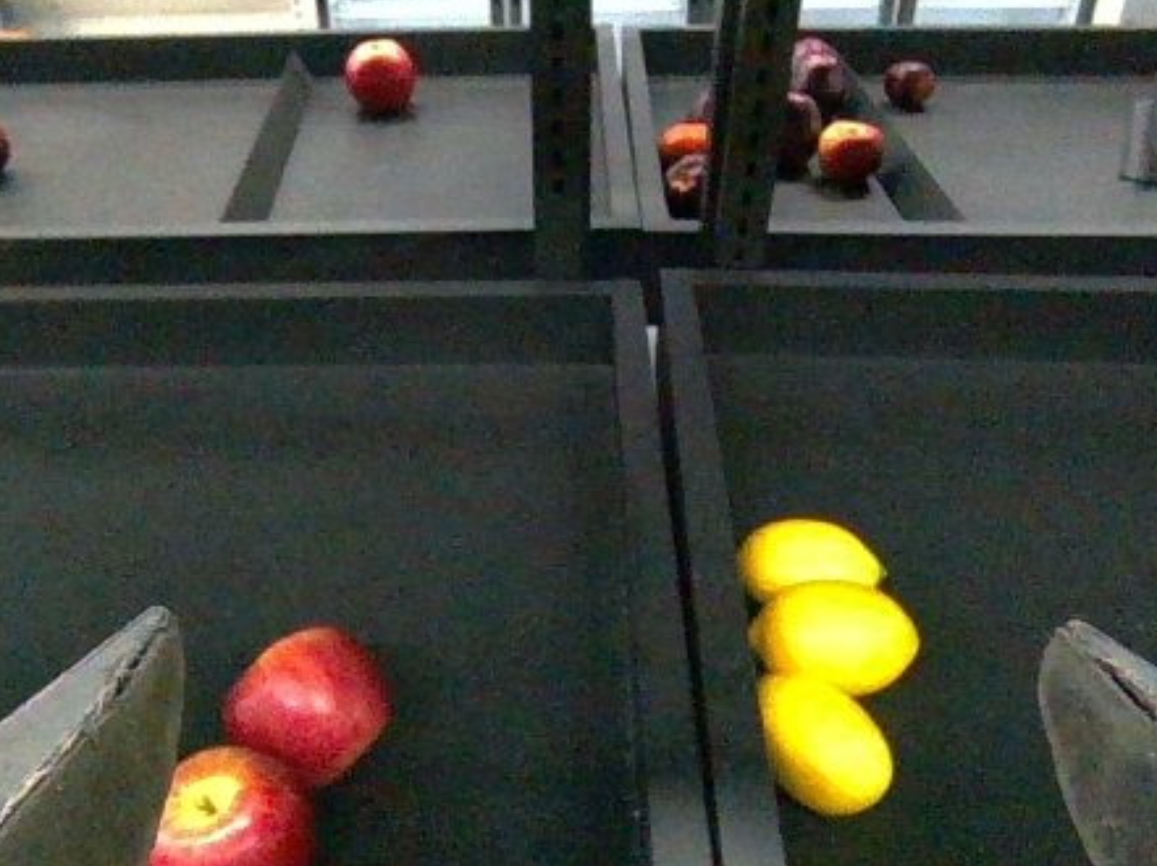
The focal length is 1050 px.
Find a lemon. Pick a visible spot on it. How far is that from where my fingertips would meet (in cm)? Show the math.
Where the fingertips would meet: pixel (607, 654), depth: about 10.0 cm
Lemon: pixel (830, 759), depth: about 52.1 cm
Ahead = object depth - fingertip depth = 52.1 - 10.0 = 42.1 cm
Right of the fingertips: about 14.5 cm
Down from the fingertips: about 14.8 cm
Total distance = sqrt(ahead^2 + right^2 + down^2) = sqrt(42.1^2 + 14.5^2 + 14.8^2) = 46.9 cm
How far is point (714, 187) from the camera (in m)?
0.887
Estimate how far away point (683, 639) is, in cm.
56.5
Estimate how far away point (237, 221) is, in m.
1.084
